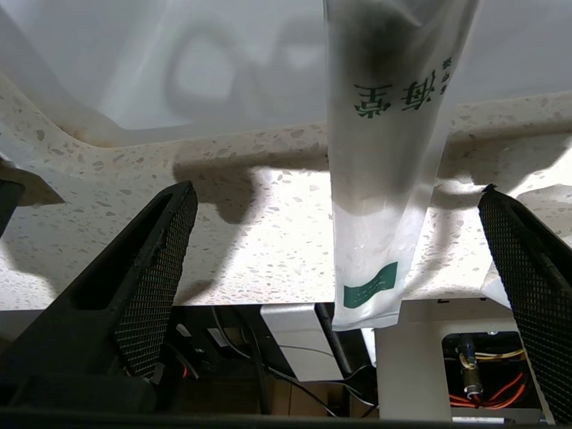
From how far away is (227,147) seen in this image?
14.3 cm

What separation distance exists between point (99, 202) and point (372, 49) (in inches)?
5.29

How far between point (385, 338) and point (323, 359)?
0.396ft

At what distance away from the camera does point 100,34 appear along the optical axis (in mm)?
168

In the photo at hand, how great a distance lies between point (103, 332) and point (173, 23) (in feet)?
0.476

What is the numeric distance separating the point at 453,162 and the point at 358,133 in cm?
4.8

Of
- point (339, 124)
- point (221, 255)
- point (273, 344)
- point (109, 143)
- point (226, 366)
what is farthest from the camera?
point (226, 366)

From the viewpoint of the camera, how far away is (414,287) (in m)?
0.207

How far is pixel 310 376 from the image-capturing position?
16.33 inches

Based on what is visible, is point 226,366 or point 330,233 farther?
point 226,366

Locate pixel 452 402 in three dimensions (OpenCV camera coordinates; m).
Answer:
(0.160, 0.181, 0.362)

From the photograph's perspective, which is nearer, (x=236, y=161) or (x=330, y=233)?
(x=236, y=161)

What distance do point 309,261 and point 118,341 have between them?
0.128 metres

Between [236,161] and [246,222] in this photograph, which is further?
[246,222]

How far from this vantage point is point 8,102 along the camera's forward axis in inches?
5.36

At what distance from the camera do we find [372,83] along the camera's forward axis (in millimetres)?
83

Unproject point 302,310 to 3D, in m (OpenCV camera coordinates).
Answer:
(0.014, 0.083, 0.337)

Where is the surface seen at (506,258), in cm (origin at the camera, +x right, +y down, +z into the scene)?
(6.0, 1.2, 10.2)

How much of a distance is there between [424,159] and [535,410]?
367 mm

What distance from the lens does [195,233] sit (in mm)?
181

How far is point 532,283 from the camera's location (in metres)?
0.088

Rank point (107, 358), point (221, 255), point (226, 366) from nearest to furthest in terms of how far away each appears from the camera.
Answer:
1. point (107, 358)
2. point (221, 255)
3. point (226, 366)

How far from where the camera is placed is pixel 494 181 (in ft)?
0.434
